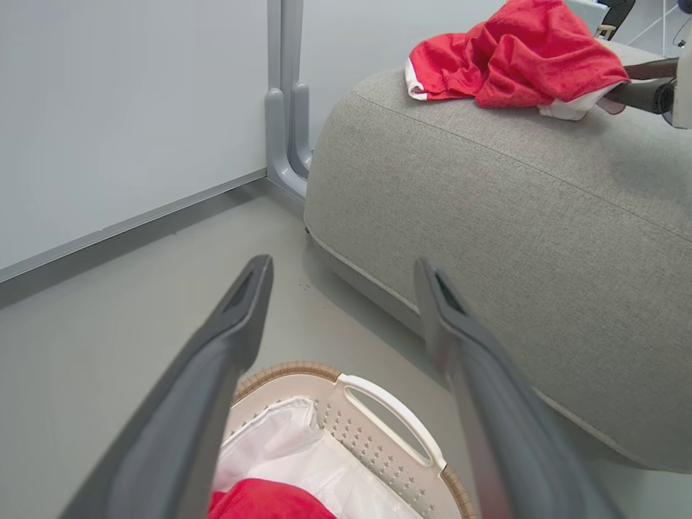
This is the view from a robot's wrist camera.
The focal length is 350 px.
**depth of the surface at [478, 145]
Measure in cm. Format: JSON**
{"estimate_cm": 37}

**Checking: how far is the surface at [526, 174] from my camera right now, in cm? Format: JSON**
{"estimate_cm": 35}

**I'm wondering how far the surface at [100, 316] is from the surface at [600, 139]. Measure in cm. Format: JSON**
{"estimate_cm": 69}

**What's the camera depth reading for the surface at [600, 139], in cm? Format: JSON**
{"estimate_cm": 35}

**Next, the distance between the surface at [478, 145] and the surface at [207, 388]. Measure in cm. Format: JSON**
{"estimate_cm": 37}

